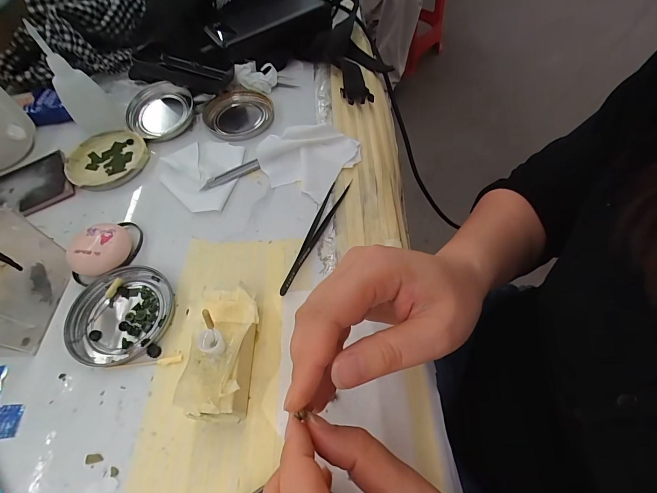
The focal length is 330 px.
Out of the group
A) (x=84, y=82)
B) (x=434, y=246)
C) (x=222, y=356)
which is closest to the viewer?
(x=222, y=356)

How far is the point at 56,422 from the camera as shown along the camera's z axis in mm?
224

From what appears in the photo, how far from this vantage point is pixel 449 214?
1729mm

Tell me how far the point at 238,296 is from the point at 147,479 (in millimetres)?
124

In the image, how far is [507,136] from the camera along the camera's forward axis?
5.133 ft

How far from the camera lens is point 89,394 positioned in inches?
9.14

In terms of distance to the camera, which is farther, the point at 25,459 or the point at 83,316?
the point at 83,316

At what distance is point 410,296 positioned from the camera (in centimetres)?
16.7

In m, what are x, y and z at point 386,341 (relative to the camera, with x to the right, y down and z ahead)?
(0.027, 0.045, 0.153)

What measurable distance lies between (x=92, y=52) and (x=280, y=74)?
22.7 centimetres

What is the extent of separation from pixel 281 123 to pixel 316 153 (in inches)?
3.33

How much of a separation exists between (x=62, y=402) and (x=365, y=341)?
228mm

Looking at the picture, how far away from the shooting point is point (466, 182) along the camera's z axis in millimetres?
1656

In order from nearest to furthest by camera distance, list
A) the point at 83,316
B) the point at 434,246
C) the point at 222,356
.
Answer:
the point at 222,356
the point at 83,316
the point at 434,246

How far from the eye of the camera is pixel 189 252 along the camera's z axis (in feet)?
0.952

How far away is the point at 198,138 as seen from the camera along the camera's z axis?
0.364 m

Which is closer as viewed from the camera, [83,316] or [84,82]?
[83,316]

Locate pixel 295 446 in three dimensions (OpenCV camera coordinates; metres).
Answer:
(-0.014, 0.083, 0.136)

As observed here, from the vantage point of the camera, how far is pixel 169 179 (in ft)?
1.064

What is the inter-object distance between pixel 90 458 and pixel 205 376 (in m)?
0.096

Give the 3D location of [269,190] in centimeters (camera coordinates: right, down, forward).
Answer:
(-5.9, -5.5, 32.3)

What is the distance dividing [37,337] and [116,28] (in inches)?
15.63

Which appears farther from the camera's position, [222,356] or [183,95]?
[183,95]
